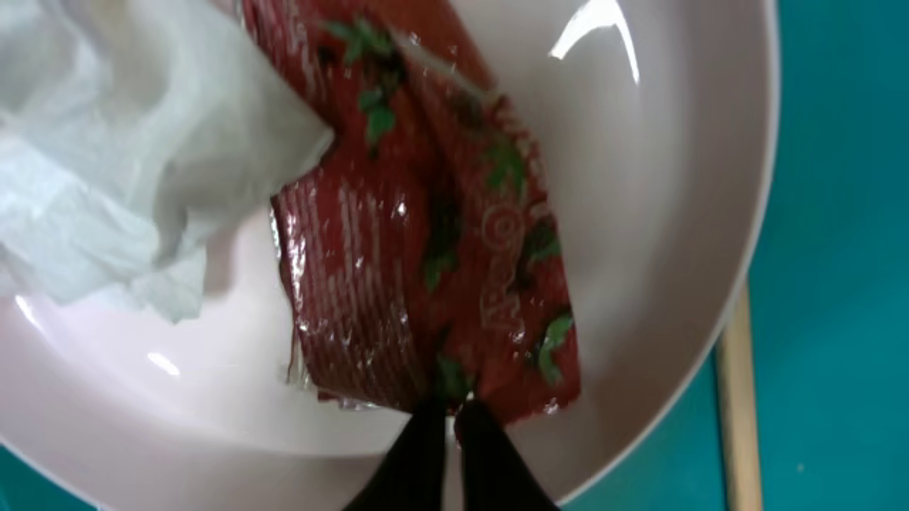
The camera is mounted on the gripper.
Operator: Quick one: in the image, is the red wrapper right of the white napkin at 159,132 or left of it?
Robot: Right
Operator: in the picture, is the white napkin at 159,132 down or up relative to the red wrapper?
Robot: Up
